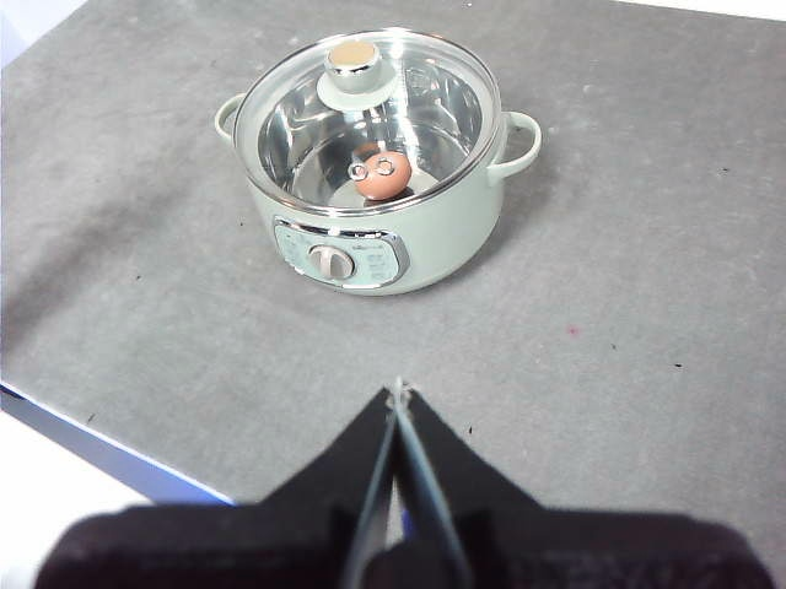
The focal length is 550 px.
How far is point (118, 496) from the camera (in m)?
0.467
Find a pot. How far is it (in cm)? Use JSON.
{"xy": [370, 234], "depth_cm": 44.5}
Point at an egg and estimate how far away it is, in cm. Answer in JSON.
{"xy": [383, 176], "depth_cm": 52.9}
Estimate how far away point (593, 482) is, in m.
0.429
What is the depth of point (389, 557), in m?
0.085
